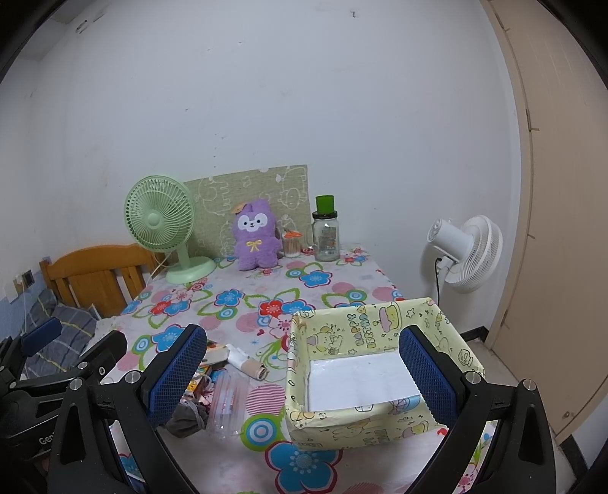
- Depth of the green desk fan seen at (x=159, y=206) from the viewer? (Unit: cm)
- 51cm
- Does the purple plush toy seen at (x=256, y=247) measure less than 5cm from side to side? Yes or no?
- No
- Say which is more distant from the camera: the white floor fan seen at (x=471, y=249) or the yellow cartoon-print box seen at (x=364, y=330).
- The white floor fan
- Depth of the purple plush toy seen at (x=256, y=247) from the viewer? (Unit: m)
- 0.66m
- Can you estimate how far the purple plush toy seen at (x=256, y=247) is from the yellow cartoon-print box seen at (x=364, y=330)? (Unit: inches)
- 17in
